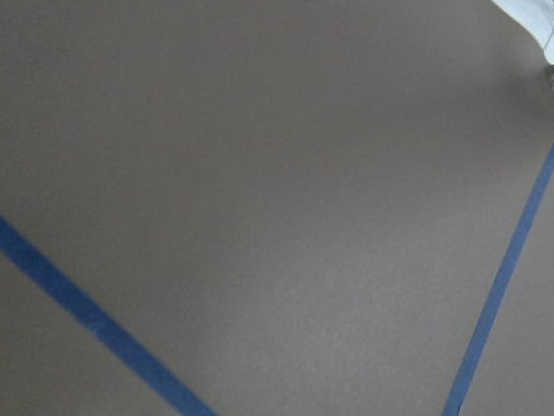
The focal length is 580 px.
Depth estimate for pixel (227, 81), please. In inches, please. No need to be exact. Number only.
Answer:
12
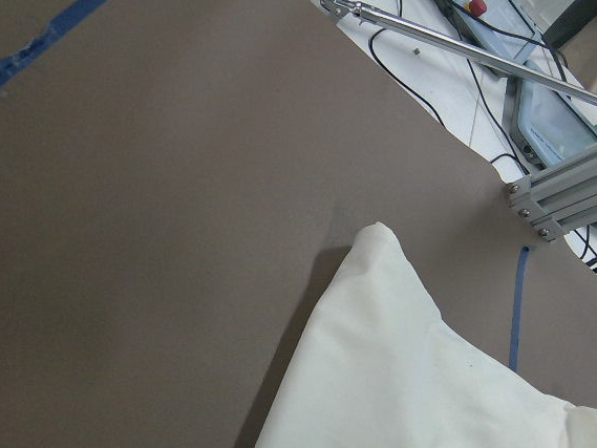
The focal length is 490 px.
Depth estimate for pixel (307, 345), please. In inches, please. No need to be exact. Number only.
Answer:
11
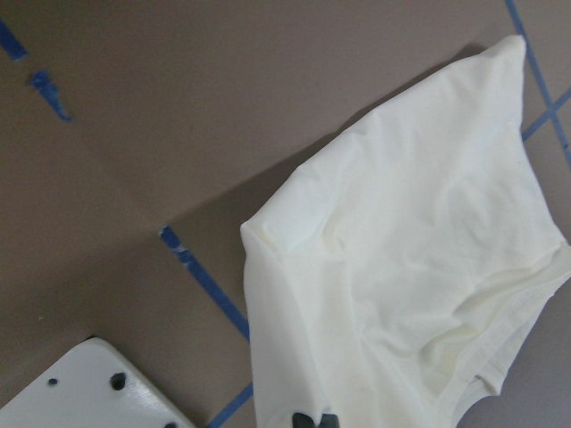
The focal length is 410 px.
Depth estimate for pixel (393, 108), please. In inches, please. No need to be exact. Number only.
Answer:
16
